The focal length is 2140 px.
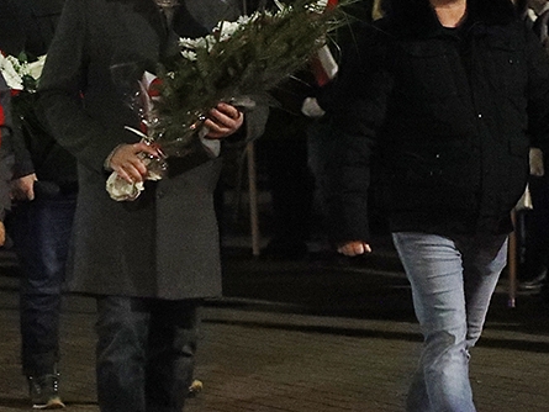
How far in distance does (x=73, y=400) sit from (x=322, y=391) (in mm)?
1235

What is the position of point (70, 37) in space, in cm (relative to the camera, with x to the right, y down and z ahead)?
(-75, -62, 783)

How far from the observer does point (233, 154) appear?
2128 centimetres

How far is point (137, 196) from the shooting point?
7.69 m

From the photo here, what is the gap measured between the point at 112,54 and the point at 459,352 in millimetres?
1719

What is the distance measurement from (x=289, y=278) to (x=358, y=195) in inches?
323

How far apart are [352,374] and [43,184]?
2.15 metres

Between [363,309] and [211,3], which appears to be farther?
[363,309]

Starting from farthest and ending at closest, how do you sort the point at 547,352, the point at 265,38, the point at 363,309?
the point at 363,309, the point at 547,352, the point at 265,38

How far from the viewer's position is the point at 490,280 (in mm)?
8309

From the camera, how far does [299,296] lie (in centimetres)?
1497

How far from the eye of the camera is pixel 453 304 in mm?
8030

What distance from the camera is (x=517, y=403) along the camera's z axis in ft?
33.5

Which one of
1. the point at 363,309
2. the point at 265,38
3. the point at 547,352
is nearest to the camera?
the point at 265,38

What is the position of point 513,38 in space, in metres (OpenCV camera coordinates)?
(0.91, -0.64, 8.17)

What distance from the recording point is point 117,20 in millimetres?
7787

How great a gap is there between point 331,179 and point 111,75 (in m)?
0.99

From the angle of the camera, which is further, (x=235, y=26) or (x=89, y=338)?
(x=89, y=338)

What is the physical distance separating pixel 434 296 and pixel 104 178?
1318mm

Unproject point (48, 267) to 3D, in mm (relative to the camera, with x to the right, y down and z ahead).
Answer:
(-1079, 292, 10189)

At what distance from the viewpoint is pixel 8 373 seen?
11.4 metres

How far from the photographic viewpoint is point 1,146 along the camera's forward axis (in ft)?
24.7
